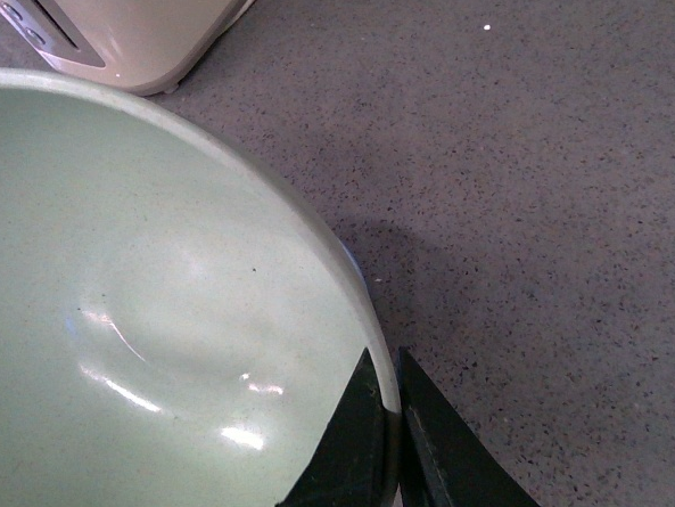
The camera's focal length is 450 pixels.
distance from camera to pixel column 295, row 125 ... 33cm
pixel column 370, row 313 camera range ... 8cm
depth of pixel column 129, row 464 ... 14cm
pixel column 600, row 86 camera distance ... 30cm
foreground pick, pixel column 88, row 311 vs pixel column 610, row 255 ... pixel column 88, row 311
